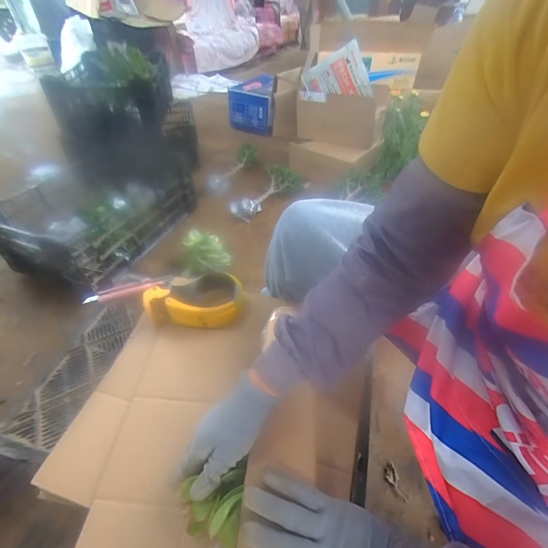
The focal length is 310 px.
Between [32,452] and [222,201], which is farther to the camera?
[222,201]

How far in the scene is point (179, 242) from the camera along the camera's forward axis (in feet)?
3.977

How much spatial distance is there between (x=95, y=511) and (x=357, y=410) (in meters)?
0.378

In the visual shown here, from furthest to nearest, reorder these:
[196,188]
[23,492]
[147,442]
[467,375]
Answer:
[196,188], [23,492], [147,442], [467,375]

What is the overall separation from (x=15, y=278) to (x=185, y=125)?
1.038 meters

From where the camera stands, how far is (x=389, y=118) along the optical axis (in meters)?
1.213

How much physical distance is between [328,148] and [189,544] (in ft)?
4.918

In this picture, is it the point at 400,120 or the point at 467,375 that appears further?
the point at 400,120

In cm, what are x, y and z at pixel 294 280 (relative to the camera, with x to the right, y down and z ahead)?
(3.4, 1.1, 49.5)

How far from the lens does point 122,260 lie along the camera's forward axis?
1041mm

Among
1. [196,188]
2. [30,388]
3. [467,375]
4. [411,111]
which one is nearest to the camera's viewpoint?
[467,375]

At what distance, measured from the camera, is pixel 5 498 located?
0.636 meters

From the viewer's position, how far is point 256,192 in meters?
1.740

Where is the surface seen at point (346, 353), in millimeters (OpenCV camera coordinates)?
(77, 85, 329)

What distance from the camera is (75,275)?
0.952 meters

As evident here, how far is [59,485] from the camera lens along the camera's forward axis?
40.8 cm

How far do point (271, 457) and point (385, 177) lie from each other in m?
1.161

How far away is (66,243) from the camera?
34.74 inches

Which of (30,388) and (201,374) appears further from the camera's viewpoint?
(30,388)

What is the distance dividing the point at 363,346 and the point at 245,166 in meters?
1.523

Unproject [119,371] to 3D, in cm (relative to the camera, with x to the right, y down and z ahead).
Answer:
(-25.8, 16.3, 51.5)

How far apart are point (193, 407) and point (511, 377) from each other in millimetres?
403

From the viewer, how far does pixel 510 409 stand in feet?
0.952
